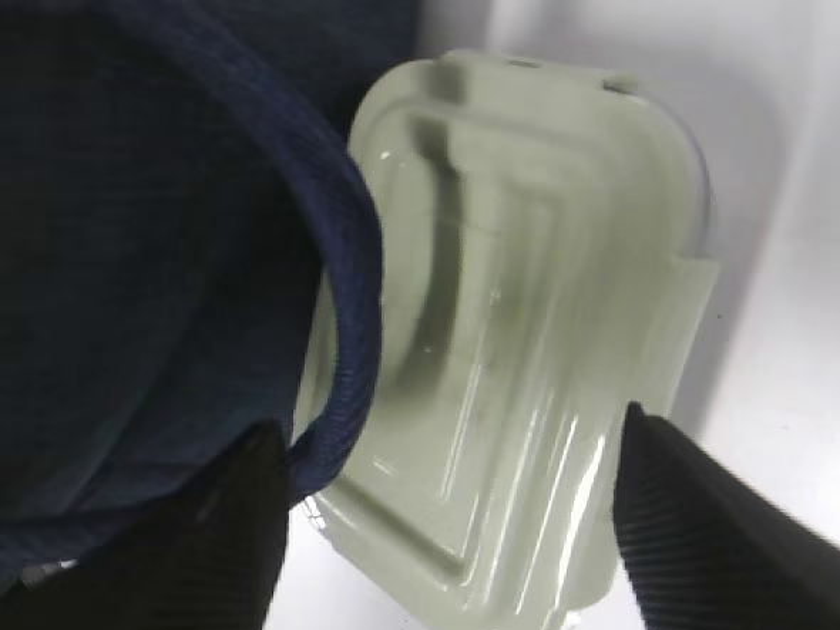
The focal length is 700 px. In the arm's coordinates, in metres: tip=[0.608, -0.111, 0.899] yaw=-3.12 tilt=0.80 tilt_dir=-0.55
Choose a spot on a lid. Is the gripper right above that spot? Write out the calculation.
Lid: at (527, 369)
Spot straight below the gripper: (589, 422)
Gap right in the picture ≈ -0.016 m
Gap up in the picture ≈ 0.011 m
Picture right, in the arm's axes = (cos(yaw), sin(yaw)) = (cos(-3.12), sin(-3.12)) = (-1.000, -0.022)
Picture up, in the arm's axes = (-sin(yaw), cos(yaw)) = (0.022, -1.000)
Move = gap right × picture right + gap up × picture up = -0.016 × (-1.000, -0.022) + 0.011 × (0.022, -1.000) = (0.016, -0.011) m
Goal = tip + move = (0.608, -0.111) + (0.016, -0.011) = (0.624, -0.122) m
Distance to move = √(0.016² + (-0.011)²) = 0.019 m
Lined up (within 0.02 m)? 0.019 < 0.02, so yes
